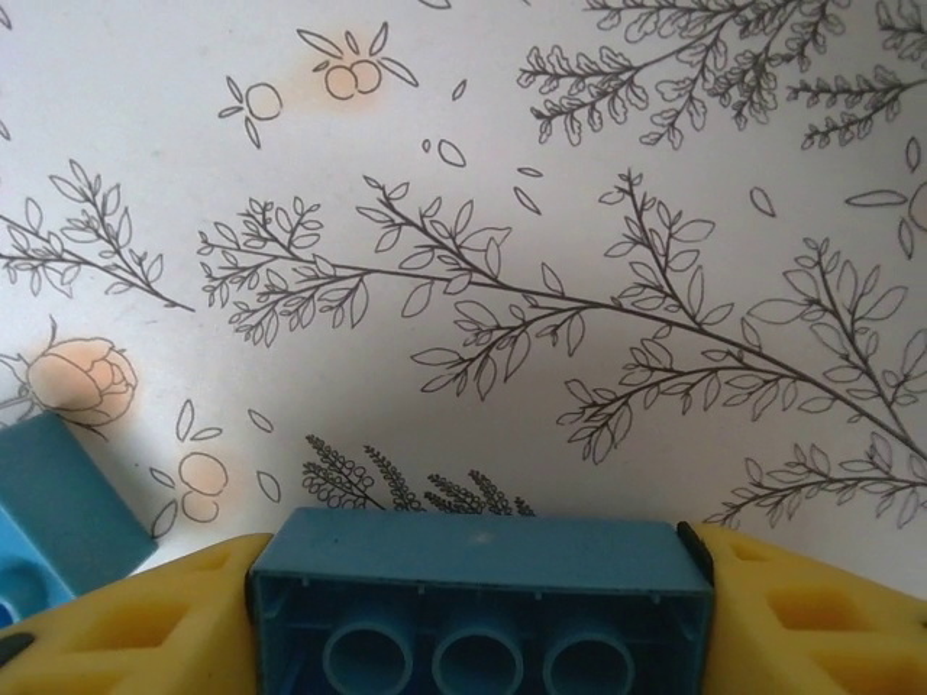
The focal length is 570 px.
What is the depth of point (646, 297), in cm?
9.3
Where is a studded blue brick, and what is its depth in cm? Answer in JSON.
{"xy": [374, 601], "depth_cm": 8.1}
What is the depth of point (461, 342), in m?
0.095
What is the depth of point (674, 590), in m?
0.077
